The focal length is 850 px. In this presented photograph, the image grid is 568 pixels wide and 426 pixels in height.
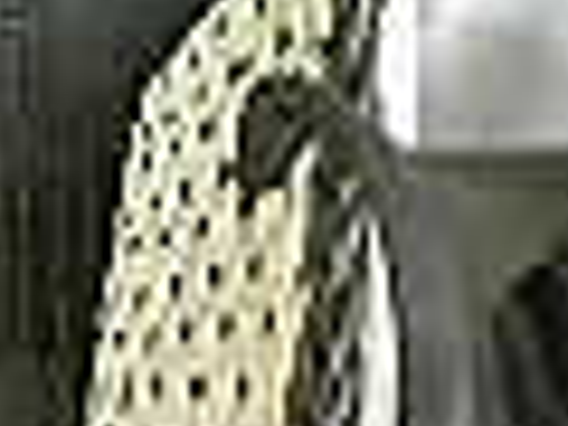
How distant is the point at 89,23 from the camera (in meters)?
0.344

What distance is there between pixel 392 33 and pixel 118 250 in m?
0.160

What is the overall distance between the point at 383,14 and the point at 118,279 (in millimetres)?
158

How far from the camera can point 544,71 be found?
28.8 cm

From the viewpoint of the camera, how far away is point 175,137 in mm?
283

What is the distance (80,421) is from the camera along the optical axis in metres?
0.308

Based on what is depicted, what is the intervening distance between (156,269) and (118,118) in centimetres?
9.4

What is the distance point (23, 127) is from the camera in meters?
0.322

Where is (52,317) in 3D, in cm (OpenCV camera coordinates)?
(-8.7, 3.9, 31.1)

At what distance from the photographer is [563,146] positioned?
338mm

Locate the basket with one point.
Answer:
(222,326)

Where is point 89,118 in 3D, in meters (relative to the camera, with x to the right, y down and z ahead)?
(-0.078, -0.038, 0.335)

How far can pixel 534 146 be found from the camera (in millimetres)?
339

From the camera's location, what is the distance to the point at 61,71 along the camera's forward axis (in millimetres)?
333

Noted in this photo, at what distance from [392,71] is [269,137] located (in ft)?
0.102
